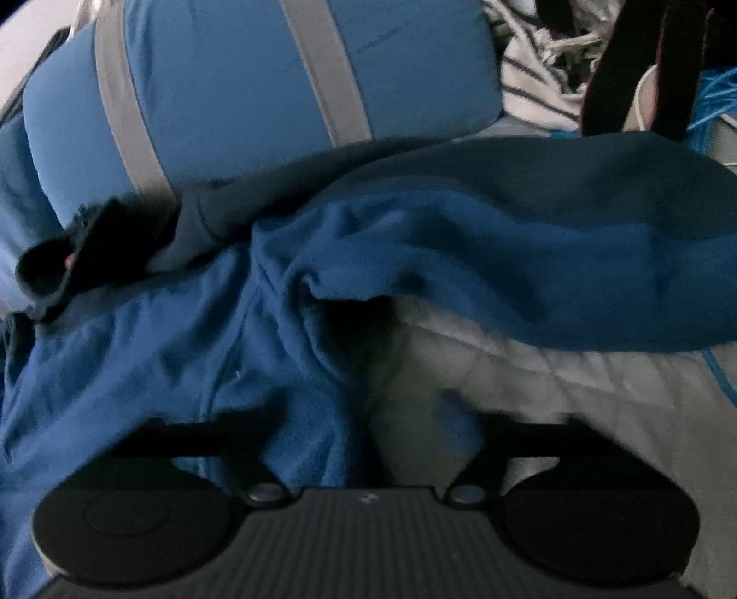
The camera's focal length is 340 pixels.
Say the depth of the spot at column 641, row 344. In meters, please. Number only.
0.152
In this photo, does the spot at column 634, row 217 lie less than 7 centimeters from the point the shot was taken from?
Nope.
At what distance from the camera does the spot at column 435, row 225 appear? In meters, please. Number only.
0.212
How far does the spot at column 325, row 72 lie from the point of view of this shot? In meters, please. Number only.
0.267
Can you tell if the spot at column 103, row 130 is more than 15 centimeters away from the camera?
Yep.
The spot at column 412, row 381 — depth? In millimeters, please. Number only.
186
